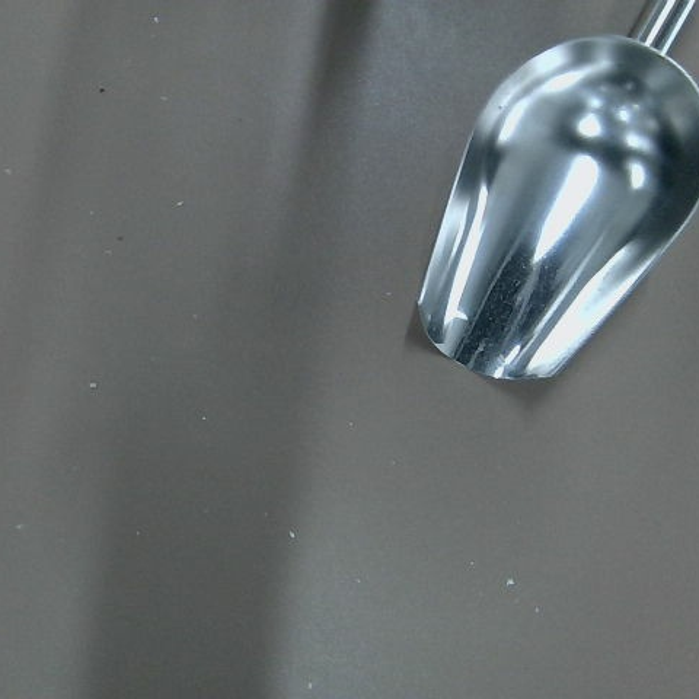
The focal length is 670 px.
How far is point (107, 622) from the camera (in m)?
0.31
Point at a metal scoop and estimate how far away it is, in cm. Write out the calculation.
Position in the image: (581, 178)
Edge pixels: (470, 138), (681, 226)
Span in pixels = √((681 - 470)² + (226 - 138)²) = 229 px
Physical span ≈ 9.3 cm
Distance from the camera = focal length × physical span / span in pixels = 670 × 9.3 / 229 = 27.2 cm
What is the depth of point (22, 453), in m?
0.32
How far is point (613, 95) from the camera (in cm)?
27.7
